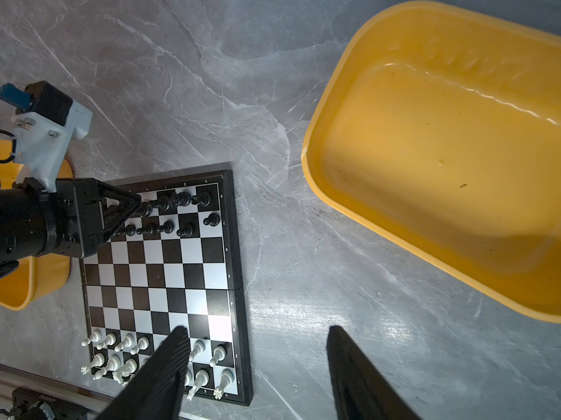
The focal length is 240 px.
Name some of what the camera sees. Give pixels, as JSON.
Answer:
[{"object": "empty yellow tray", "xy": [329, 109]}]

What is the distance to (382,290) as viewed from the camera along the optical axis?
10.82 inches

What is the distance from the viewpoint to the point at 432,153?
251mm

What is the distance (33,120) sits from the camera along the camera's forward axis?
18.2 centimetres

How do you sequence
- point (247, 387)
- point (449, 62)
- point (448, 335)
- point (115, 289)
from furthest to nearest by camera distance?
point (115, 289) > point (247, 387) > point (448, 335) > point (449, 62)

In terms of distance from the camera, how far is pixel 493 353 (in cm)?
25.7

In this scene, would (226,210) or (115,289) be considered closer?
(226,210)

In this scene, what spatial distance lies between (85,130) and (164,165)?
0.366 feet

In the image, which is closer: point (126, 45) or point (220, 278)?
point (220, 278)

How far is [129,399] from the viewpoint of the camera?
5.9 centimetres

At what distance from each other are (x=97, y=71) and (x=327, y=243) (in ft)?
1.388

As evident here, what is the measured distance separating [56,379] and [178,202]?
1.463 feet

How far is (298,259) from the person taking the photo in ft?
0.961

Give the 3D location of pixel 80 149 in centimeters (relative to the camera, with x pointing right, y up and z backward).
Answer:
(-33.5, 9.5, -36.1)

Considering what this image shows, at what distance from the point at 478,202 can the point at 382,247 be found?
94mm

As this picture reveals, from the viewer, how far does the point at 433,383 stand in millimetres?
271

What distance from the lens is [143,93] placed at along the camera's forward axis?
0.326 metres

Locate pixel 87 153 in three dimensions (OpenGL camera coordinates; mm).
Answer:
(-319, 87, -358)
